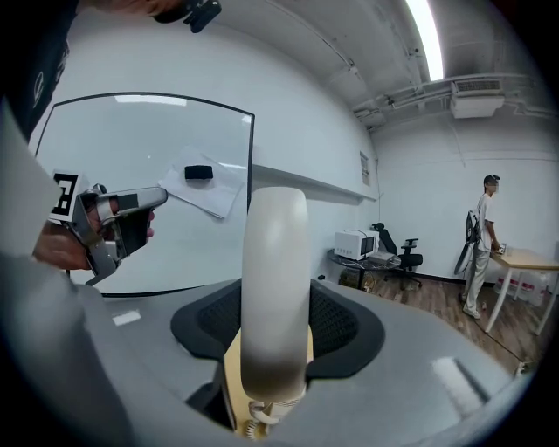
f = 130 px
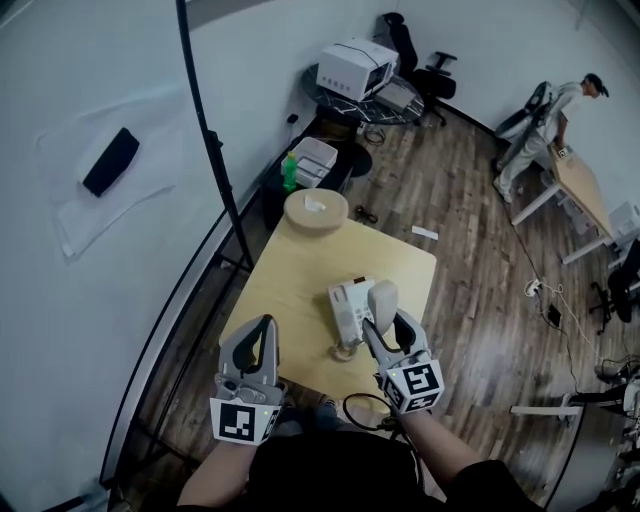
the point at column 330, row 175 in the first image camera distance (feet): 4.3
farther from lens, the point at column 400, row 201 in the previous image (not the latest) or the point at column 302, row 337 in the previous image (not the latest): point at column 400, row 201 in the previous image (not the latest)
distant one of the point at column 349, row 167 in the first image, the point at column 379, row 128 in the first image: point at column 379, row 128 in the first image
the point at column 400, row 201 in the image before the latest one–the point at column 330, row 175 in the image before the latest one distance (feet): 6.1
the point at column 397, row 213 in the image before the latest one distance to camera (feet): 6.6
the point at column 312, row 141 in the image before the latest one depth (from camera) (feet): 3.8
